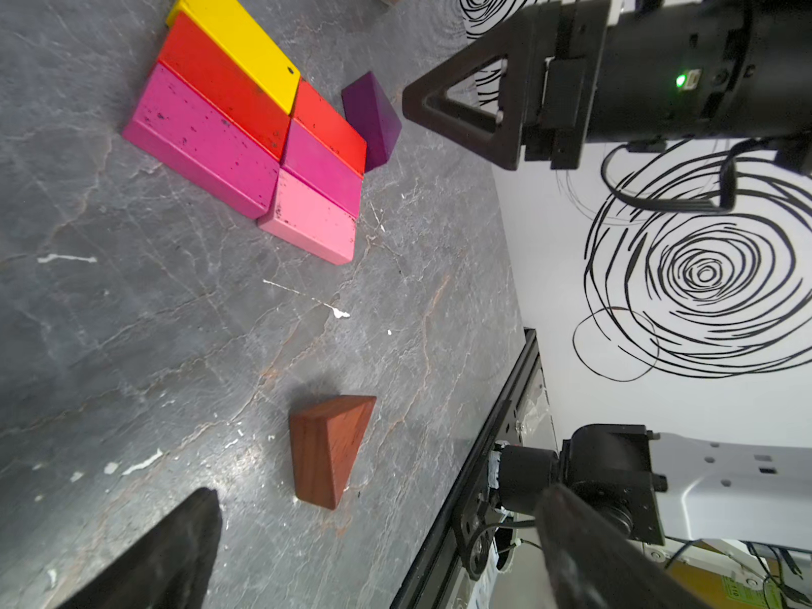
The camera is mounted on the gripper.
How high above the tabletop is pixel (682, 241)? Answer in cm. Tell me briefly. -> Measured up from the tabletop, pixel (682, 241) is at 21.5 cm.
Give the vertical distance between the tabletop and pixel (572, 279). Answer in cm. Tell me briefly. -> Measured up from the tabletop, pixel (572, 279) is at 7.5 cm.
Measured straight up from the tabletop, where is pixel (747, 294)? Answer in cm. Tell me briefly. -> Relative to the tabletop, the height of pixel (747, 294) is 27.3 cm.
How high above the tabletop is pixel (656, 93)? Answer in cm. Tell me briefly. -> Relative to the tabletop, the height of pixel (656, 93) is 17.1 cm.
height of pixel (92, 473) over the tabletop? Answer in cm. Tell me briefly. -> Relative to the tabletop, the height of pixel (92, 473) is 0.0 cm.
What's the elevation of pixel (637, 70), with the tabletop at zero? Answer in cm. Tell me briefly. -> Pixel (637, 70) is 16.5 cm above the tabletop.
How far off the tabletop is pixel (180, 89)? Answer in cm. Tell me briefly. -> Pixel (180, 89) is 1.5 cm above the tabletop.
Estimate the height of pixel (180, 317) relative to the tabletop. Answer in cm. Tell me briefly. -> Measured up from the tabletop, pixel (180, 317) is at 0.0 cm.
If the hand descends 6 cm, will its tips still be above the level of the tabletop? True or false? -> true
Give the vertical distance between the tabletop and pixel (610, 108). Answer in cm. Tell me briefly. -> Measured up from the tabletop, pixel (610, 108) is at 15.4 cm.
